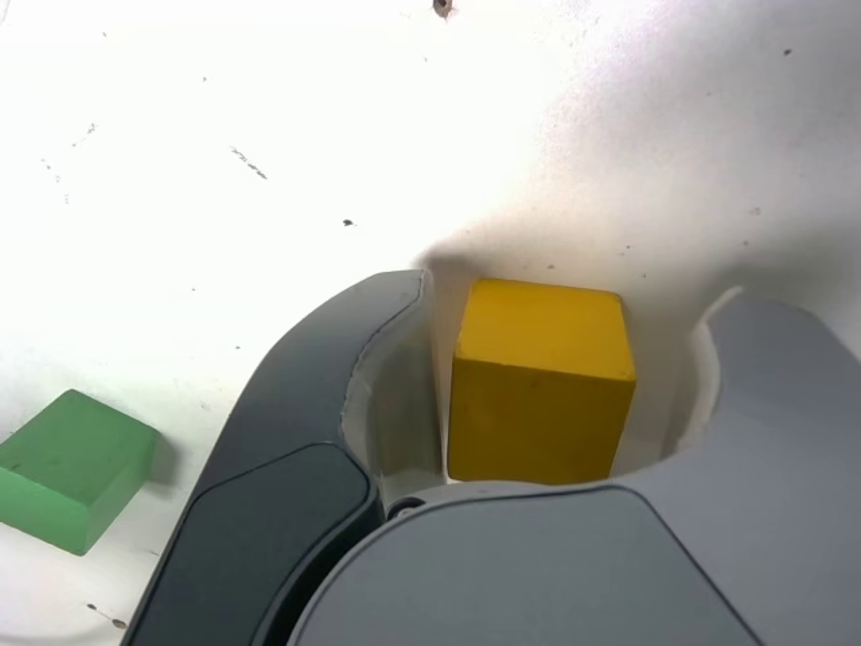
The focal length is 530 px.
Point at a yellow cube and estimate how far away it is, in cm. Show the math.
Pixel: (542, 380)
Opposite edges: (452, 378), (635, 386)
Size in the image = √((635 − 452)² + (386 − 378)²) = 183 px
Physical size ≈ 3.9 cm
Depth = focal length × physical size ÷ size in the image = 530 × 3.9 ÷ 183 = 11.3 cm
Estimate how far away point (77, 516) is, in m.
0.191
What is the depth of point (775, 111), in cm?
11.5
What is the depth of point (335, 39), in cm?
12.6
